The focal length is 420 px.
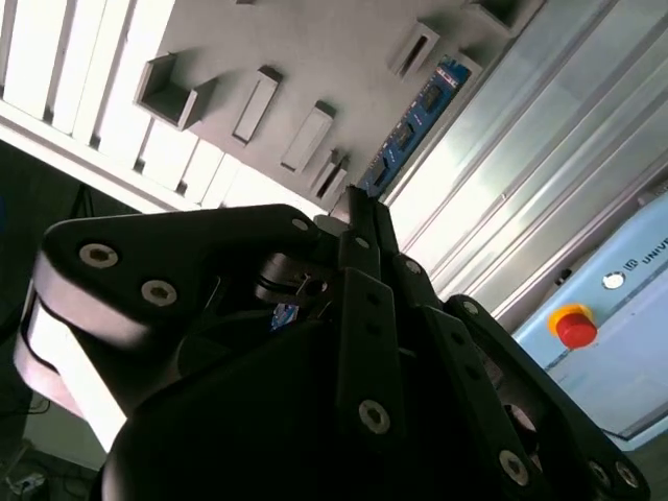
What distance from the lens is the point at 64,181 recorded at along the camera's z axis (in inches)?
49.22

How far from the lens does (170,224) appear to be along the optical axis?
0.092 metres

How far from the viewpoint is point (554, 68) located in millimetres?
292

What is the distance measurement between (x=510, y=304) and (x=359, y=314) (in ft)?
1.178

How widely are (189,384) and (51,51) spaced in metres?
0.356

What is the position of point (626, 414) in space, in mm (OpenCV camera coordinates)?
(315, 180, 437)

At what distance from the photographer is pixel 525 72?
295 mm

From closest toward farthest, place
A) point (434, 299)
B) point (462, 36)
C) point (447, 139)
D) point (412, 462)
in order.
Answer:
point (412, 462) → point (434, 299) → point (462, 36) → point (447, 139)

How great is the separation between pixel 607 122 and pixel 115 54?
0.376 m

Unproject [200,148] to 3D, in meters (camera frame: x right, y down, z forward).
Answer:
(-0.110, -0.082, 0.345)

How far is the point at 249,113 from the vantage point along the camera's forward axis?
0.310 metres

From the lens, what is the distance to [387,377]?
7.6 cm

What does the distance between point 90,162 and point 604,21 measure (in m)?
0.410

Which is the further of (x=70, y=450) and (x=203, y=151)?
(x=70, y=450)

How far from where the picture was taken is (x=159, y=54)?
0.301 meters

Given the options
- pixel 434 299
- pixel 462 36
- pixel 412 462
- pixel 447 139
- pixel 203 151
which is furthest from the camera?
pixel 203 151

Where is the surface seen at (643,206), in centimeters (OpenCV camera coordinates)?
(23.6, -3.1, 31.1)

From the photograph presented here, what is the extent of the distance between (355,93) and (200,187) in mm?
157

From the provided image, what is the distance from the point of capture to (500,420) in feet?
0.255

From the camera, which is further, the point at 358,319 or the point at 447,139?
the point at 447,139

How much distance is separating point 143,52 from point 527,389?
33.3 centimetres

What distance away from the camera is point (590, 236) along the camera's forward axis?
1.176ft

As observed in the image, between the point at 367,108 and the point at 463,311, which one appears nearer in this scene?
the point at 463,311
